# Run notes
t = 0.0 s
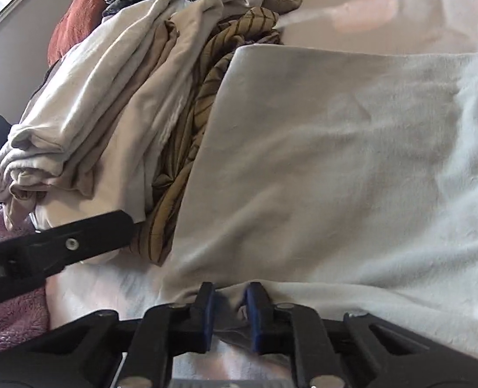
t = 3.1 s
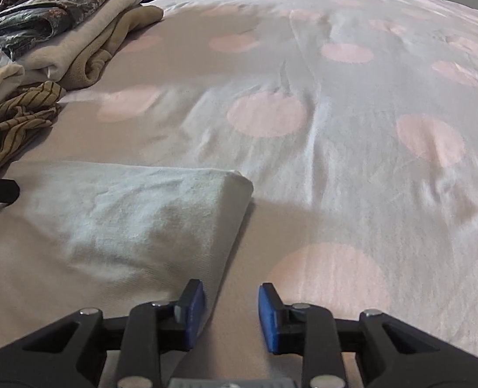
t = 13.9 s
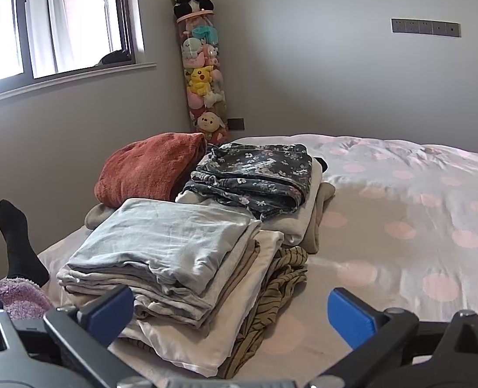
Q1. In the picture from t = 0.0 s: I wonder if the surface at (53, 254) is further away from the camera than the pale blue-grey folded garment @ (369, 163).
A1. No.

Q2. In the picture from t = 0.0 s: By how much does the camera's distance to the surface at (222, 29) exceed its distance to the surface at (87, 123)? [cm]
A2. 7.1

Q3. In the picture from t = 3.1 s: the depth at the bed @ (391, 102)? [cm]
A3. 29.8

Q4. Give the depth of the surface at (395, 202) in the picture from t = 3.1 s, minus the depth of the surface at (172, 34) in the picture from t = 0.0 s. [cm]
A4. -6.5

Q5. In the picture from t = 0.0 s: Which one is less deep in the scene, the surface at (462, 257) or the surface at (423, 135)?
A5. surface at (462, 257)

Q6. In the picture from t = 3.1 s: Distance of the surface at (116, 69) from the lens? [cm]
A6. 40.1

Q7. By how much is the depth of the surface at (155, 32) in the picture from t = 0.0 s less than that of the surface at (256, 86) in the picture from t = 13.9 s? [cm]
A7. 194.8

